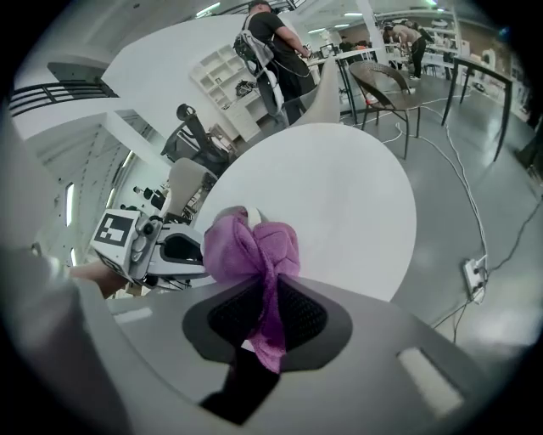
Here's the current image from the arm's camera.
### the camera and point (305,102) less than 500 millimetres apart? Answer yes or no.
No

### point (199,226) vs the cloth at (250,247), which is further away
Point (199,226)

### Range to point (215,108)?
About 238.3 centimetres

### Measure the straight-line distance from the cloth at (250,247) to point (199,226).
About 30.1 centimetres

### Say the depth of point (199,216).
About 37.0 centimetres

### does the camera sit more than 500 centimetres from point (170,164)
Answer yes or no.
No

